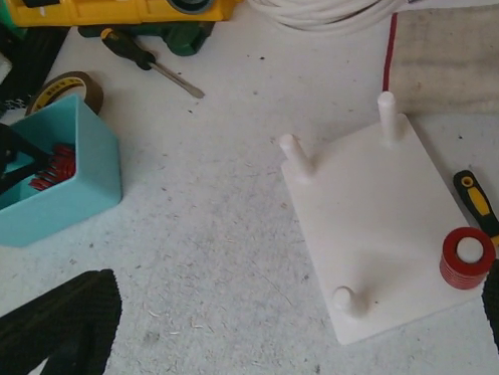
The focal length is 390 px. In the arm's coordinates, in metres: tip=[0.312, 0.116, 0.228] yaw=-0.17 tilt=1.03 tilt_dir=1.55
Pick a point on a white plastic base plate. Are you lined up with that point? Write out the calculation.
White plastic base plate: pixel (377, 209)
Spot straight below the gripper: (372, 350)
Offset right in the image ≈ 0.015 m
Offset up in the image ≈ 0.102 m
Image right, in the arm's axes = (cos(yaw), sin(yaw)) = (cos(-0.17), sin(-0.17)) = (0.986, -0.169)
Image up, in the arm's axes = (-sin(yaw), cos(yaw)) = (0.169, 0.986)
Move = offset right × image right + offset up × image up = 0.015 × (0.986, -0.169) + 0.102 × (0.169, 0.986) = (0.032, 0.098) m
New position = tip + move = (0.312, 0.116) + (0.032, 0.098) = (0.344, 0.214) m
Length of the move = √(0.032² + 0.098²) = 0.103 m
Lined up (within 0.02 m)? 0.103 ≥ 0.02, so no
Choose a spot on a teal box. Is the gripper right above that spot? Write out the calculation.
Teal box: pixel (24, 216)
Spot straight below the gripper: (372, 350)
Offset right in the image ≈ -0.305 m
Offset up in the image ≈ 0.111 m
Image right, in the arm's axes = (cos(yaw), sin(yaw)) = (cos(-0.17), sin(-0.17)) = (0.986, -0.169)
Image up, in the arm's axes = (-sin(yaw), cos(yaw)) = (0.169, 0.986)
Move = offset right × image right + offset up × image up = -0.305 × (0.986, -0.169) + 0.111 × (0.169, 0.986) = (-0.282, 0.161) m
New position = tip + move = (0.312, 0.116) + (-0.282, 0.161) = (0.030, 0.277) m
Length of the move = √((-0.282)² + 0.161²) = 0.325 m
Lined up (within 0.02 m)? 0.325 ≥ 0.02, so no
